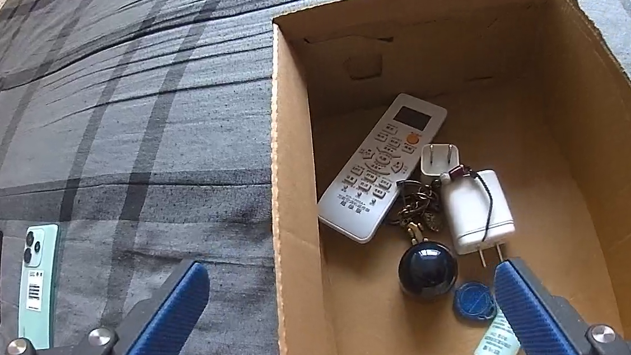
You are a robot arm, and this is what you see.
Looking at the picture, what's the actual width of the white remote? No need to be exact.
Answer: ~4 centimeters
nearer the camera? the grey checked cover or the black knob at (x=428, y=266)
Answer: the black knob
